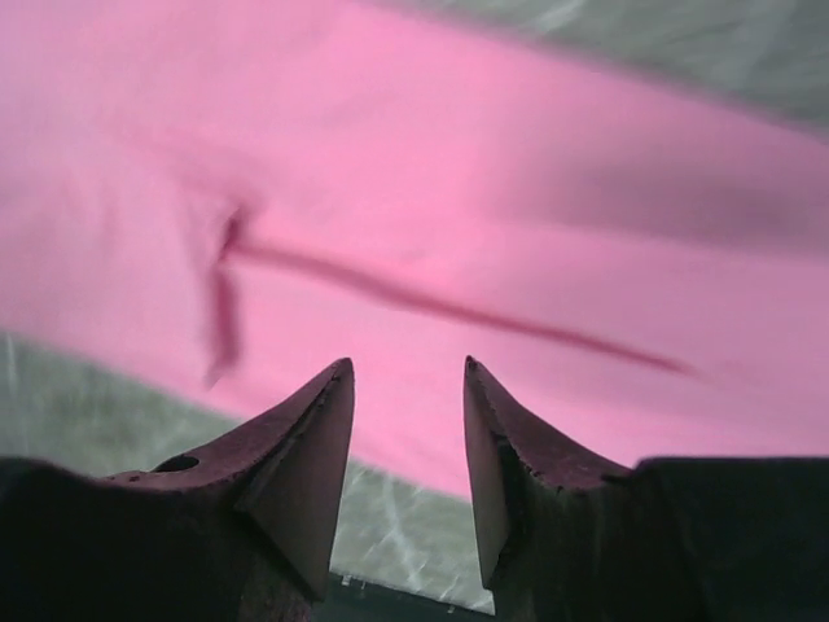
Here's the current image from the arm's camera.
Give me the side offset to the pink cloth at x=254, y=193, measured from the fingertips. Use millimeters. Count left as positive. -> +73
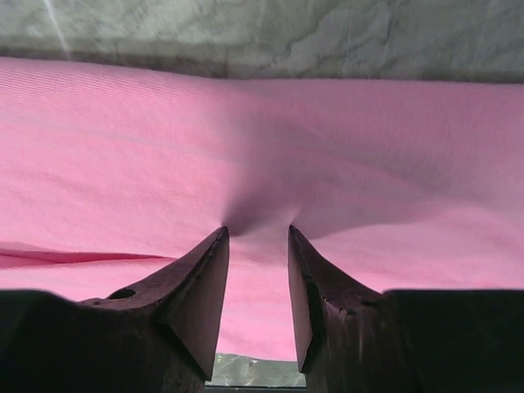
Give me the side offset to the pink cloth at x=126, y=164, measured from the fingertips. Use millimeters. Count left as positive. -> +54
